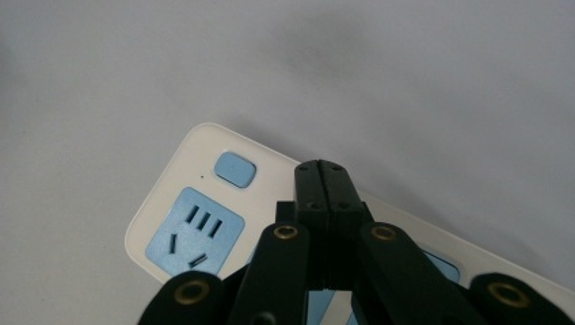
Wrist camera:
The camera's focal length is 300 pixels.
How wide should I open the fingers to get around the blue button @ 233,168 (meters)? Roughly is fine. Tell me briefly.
The real width of the blue button @ 233,168 is roughly 0.01 meters.

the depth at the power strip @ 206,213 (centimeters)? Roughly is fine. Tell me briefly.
The camera is separated from the power strip @ 206,213 by 12 centimeters.

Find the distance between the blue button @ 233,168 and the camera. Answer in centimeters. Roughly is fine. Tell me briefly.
The depth of the blue button @ 233,168 is 13 centimeters.

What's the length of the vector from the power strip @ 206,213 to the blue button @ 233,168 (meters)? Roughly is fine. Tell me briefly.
distance from the power strip @ 206,213 to the blue button @ 233,168 is roughly 0.02 meters

